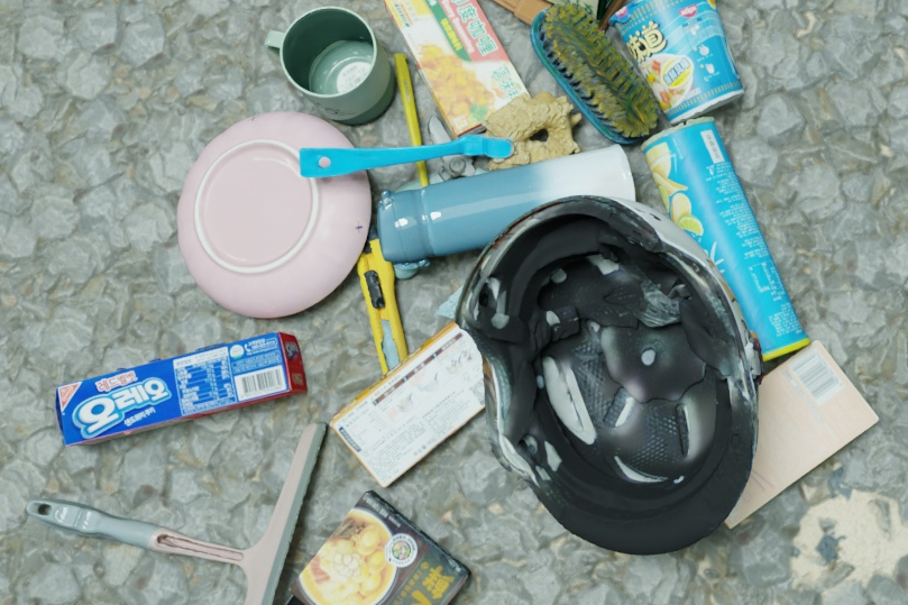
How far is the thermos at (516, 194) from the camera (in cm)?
88.0
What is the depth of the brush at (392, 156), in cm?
89.1
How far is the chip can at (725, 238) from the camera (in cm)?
88.5
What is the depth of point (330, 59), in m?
0.884
